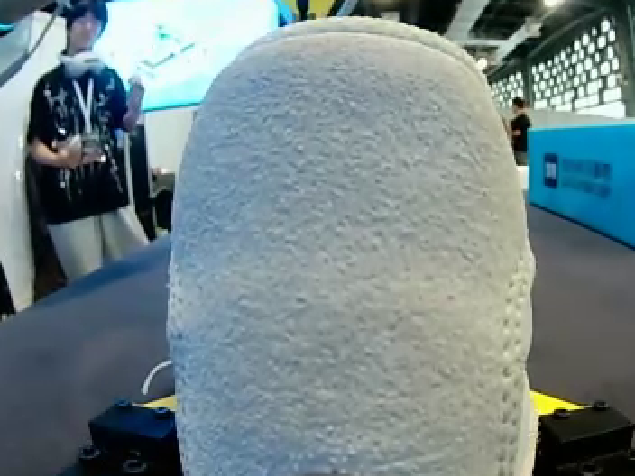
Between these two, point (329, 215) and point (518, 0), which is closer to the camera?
point (329, 215)

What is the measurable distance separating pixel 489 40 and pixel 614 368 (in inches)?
302.71

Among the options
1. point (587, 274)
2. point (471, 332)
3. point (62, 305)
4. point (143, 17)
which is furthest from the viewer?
point (143, 17)

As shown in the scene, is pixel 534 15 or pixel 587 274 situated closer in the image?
pixel 587 274

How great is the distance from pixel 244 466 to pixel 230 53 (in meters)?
2.043

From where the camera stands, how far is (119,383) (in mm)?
180

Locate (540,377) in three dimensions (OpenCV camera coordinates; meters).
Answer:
(0.107, 0.069, 0.153)

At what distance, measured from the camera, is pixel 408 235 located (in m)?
0.050

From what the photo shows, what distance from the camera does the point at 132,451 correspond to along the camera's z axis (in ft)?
0.215

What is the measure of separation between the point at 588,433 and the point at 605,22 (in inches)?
302.58

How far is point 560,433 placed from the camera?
5.8 cm

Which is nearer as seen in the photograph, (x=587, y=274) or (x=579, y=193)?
(x=587, y=274)

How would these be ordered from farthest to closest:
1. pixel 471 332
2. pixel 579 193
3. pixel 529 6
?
1. pixel 529 6
2. pixel 579 193
3. pixel 471 332

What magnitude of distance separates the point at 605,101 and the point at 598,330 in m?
7.175

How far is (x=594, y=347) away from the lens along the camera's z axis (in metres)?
0.165

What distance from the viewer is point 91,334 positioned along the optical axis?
0.243m

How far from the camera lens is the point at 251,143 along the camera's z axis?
0.189ft

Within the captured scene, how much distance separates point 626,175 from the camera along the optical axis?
1.051 feet

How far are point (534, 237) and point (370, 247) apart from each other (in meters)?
0.434

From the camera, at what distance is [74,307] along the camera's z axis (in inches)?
11.71

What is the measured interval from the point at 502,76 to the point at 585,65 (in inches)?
65.92

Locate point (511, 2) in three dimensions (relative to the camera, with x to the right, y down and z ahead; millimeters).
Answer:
(3275, -4242, 5136)

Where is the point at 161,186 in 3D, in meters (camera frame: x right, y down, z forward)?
(-1.464, -0.478, 3.319)
